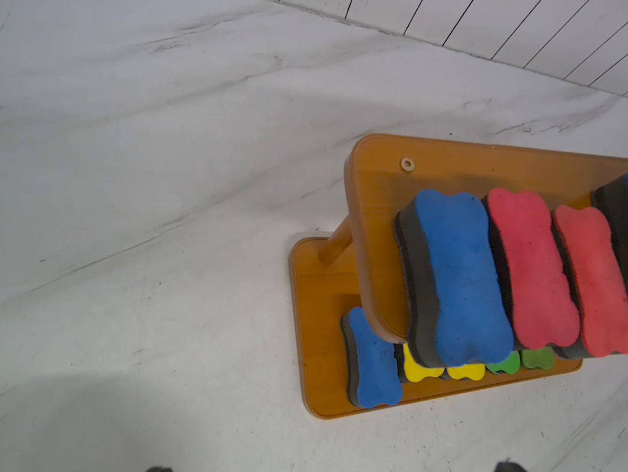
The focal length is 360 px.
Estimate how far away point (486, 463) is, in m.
0.310
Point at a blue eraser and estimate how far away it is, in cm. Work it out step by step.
Location: (375, 384)
Opposite edges: (348, 360), (394, 353)
Apparent size = √((394 - 348)² + (360 - 353)²) = 47 px
Physical size ≈ 3.6 cm
Distance = focal length · physical size / apparent size = 360 · 3.6 / 47 = 27.6 cm
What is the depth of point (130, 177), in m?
0.274
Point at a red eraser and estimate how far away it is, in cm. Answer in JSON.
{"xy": [610, 334], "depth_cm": 16.6}
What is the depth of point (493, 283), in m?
0.149
